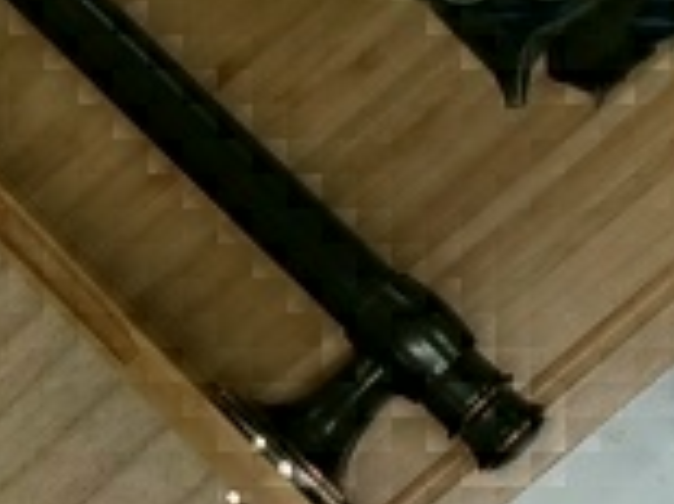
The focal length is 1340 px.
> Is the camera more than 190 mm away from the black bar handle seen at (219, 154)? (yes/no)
Yes.
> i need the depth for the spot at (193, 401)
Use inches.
13.5 in.
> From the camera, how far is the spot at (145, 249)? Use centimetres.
44.6 cm.
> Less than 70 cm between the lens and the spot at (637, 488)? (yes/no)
Yes.
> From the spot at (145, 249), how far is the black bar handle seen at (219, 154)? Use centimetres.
7.3 cm.
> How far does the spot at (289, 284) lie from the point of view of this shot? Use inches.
17.3 in.
